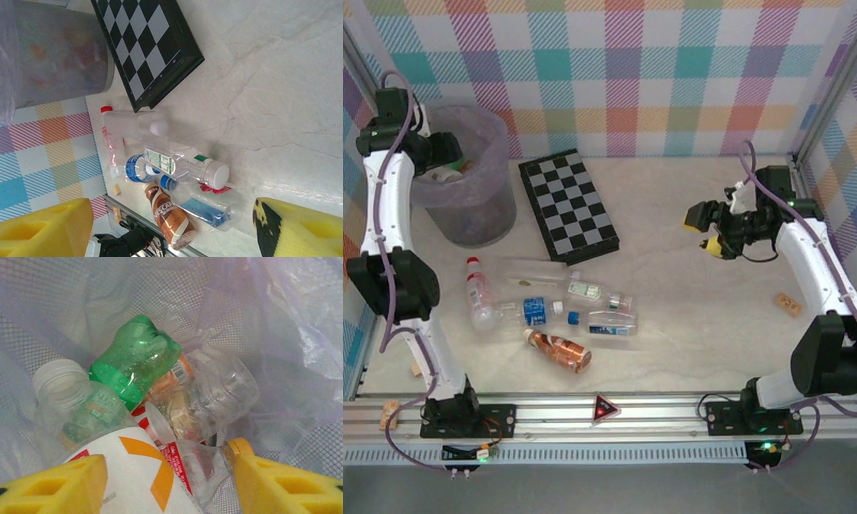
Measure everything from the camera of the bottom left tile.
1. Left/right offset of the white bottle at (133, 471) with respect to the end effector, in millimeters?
19 mm left to line up with the white bottle at (133, 471).
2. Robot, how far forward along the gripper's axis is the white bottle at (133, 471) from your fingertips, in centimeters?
1.1 cm more.
